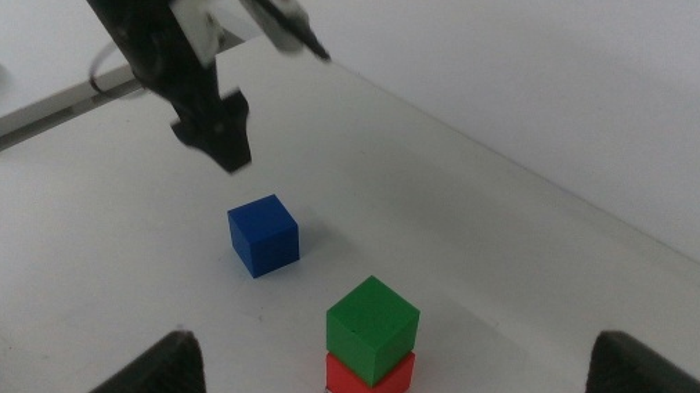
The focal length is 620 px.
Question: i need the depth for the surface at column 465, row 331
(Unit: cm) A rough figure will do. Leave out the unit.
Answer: 57

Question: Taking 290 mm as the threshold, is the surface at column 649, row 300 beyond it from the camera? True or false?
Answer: true

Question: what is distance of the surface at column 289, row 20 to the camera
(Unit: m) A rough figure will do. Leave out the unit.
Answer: 0.42

